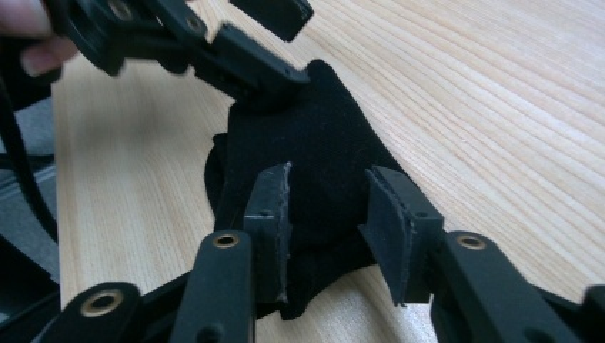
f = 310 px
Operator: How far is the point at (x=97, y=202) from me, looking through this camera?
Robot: Roughly 16.2 centimeters from the viewpoint.
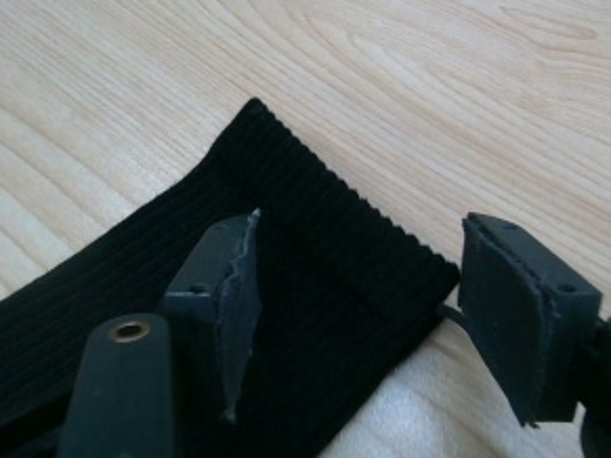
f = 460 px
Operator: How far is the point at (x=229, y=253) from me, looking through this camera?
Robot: Roughly 8.0 centimeters from the viewpoint.
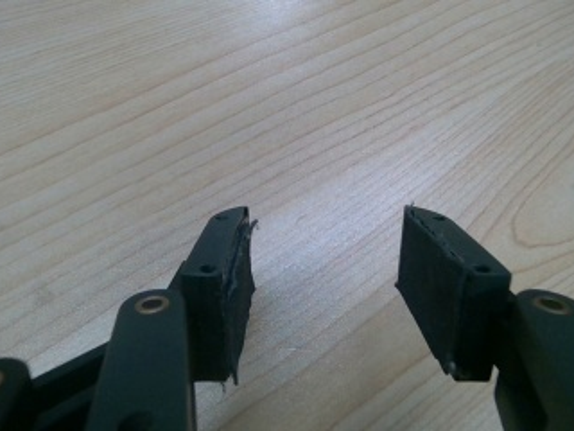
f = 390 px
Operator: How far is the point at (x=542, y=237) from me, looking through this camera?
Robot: Roughly 13.8 centimeters from the viewpoint.
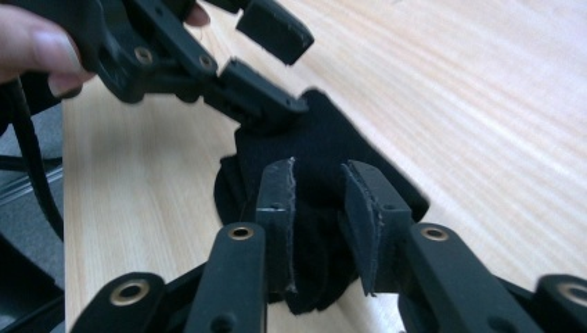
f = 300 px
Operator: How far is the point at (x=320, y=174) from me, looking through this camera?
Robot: Roughly 10.9 centimeters from the viewpoint.
